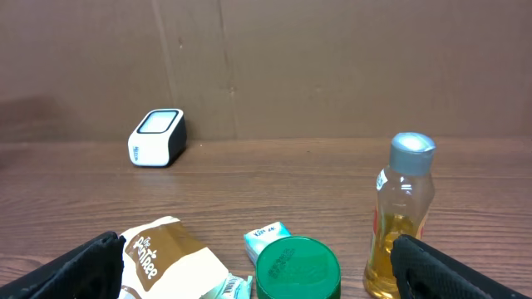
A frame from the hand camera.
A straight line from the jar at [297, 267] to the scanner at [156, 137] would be 421 mm long.
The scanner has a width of 116 mm.
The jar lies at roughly 208 mm from the camera.
